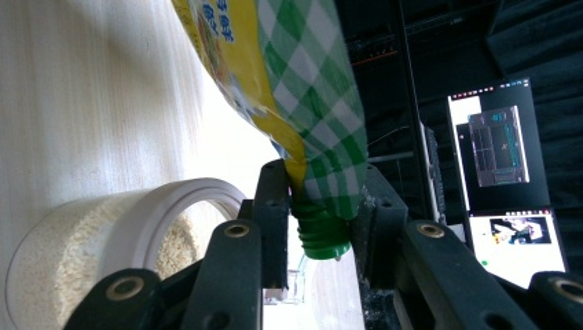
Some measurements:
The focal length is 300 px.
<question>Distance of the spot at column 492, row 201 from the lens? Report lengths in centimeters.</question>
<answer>About 153.9 cm.</answer>
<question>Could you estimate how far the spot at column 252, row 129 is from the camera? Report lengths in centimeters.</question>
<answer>About 33.7 cm.</answer>
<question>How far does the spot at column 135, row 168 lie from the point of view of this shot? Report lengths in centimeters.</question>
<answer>About 20.2 cm.</answer>
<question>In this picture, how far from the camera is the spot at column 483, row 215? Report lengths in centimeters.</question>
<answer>About 154.3 cm.</answer>
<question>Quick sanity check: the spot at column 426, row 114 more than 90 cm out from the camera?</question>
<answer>Yes.</answer>
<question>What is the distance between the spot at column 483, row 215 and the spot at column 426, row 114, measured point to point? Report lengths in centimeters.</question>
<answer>About 67.9 cm.</answer>
